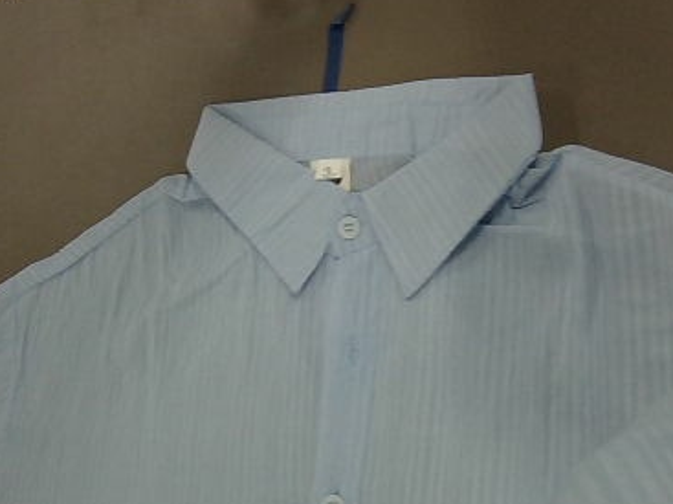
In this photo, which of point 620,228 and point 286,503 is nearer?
point 620,228

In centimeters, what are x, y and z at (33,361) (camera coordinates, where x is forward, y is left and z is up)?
(55.0, 19.9, -7.2)

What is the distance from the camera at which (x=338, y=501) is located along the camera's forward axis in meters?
0.424

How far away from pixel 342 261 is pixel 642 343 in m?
0.160

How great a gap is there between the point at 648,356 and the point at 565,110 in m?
0.128

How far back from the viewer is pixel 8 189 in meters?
0.605

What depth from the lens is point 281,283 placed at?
0.476m

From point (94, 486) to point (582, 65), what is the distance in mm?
361

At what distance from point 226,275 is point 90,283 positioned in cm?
10.7

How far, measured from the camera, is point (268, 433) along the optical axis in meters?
0.454

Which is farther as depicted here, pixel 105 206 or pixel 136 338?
pixel 105 206

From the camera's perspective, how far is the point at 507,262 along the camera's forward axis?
1.368 feet

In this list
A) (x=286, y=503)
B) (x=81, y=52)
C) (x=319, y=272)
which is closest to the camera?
(x=286, y=503)

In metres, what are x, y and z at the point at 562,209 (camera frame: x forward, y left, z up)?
(0.407, -0.107, 0.020)

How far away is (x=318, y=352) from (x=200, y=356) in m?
0.078

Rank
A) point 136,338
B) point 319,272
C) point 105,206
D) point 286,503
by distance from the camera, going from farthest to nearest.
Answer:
1. point 105,206
2. point 136,338
3. point 319,272
4. point 286,503

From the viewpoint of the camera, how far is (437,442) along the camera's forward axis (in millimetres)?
409

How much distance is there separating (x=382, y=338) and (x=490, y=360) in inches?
2.34

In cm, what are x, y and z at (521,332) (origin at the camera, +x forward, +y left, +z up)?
(40.4, -8.8, -3.9)

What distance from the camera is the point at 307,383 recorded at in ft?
1.480

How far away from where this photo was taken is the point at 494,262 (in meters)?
0.420

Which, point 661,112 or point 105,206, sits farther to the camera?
point 105,206

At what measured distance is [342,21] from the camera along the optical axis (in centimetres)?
49.8
